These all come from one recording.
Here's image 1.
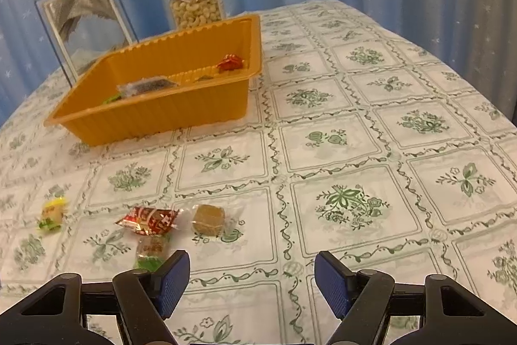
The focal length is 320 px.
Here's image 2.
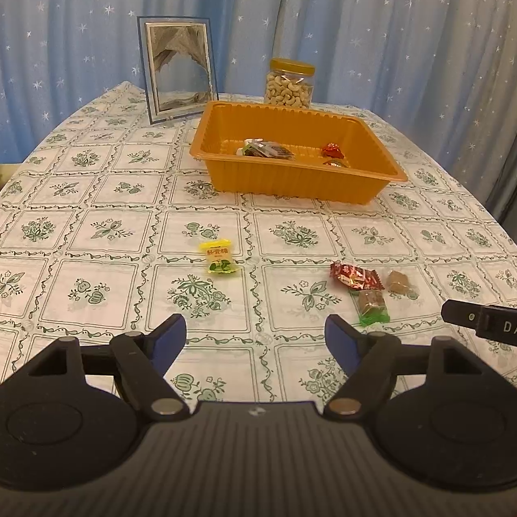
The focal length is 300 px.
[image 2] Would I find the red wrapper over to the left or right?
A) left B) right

B

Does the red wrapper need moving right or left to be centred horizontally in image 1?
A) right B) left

A

